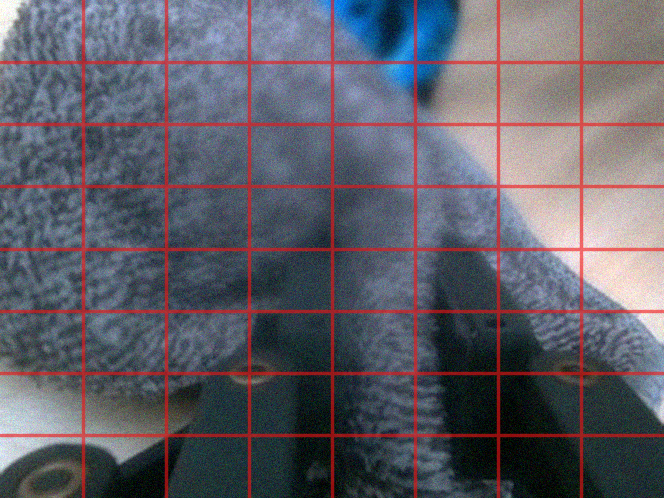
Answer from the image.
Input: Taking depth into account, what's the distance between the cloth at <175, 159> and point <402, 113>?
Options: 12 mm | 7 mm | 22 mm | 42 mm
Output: 42 mm
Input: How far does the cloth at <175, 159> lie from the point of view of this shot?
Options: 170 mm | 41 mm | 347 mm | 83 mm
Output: 83 mm
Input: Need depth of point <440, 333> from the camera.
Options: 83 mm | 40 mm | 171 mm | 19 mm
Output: 83 mm
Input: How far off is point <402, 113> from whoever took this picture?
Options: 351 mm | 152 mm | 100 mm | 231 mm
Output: 100 mm
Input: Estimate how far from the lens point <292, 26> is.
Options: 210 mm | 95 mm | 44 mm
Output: 95 mm
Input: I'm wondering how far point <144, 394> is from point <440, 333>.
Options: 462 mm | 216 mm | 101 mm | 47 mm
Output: 47 mm
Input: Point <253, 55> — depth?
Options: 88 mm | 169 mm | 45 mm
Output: 88 mm
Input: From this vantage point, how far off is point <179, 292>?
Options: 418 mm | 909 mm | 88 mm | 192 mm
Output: 88 mm
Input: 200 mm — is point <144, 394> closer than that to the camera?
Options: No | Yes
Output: Yes
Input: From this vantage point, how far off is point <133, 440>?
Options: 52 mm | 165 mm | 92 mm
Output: 92 mm
